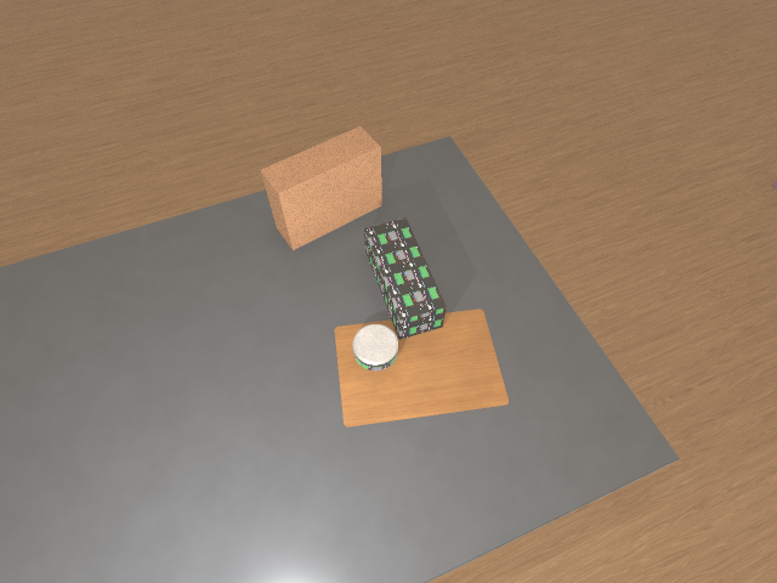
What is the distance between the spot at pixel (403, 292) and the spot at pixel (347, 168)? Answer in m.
Around 0.28 meters

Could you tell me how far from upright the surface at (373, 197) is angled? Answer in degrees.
Around 0°

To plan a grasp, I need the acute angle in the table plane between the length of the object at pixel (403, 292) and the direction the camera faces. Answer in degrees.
Around 19°

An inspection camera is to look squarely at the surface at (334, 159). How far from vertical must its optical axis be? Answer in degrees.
Around 1°

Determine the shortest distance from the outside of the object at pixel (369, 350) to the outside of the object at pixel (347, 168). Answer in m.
Around 0.26 meters

